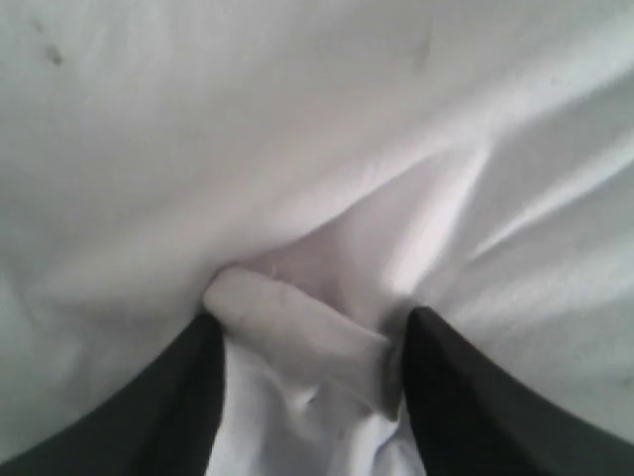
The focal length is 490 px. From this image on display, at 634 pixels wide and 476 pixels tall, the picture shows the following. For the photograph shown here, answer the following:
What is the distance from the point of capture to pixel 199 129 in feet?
0.372

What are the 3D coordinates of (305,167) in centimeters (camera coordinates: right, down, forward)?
(-0.2, -1.1, 11.1)

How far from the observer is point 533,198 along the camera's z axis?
106mm

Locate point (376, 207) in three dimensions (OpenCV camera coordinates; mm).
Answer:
(14, -2, 114)

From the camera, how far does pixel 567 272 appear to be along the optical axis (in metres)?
0.108

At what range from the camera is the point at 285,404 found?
0.126 meters

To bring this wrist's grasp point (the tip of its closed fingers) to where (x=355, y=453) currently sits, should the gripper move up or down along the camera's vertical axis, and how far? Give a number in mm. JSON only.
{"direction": "down", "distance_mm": 25}

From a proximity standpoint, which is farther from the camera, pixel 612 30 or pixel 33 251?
pixel 33 251

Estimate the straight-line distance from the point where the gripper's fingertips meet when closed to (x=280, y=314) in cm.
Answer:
1.4

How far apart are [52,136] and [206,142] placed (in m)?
0.037

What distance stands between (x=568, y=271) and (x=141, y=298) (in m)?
0.100

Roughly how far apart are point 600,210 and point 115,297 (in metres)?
0.114

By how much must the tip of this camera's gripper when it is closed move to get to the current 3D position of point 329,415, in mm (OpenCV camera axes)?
(2, 16, 3)

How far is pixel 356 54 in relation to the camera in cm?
10.6

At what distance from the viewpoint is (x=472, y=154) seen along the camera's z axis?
107 millimetres

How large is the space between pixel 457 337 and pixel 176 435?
6.1 cm

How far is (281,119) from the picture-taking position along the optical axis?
0.363 ft

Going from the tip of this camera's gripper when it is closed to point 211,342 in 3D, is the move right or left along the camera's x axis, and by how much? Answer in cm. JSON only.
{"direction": "left", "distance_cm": 2.6}

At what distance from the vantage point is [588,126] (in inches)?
4.06

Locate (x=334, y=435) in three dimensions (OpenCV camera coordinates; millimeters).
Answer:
(5, 54, 122)

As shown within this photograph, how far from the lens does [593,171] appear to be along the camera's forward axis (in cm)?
10.4

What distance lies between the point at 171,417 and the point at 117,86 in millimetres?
73

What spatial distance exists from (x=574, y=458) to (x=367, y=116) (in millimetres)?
72

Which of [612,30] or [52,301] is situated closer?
[612,30]
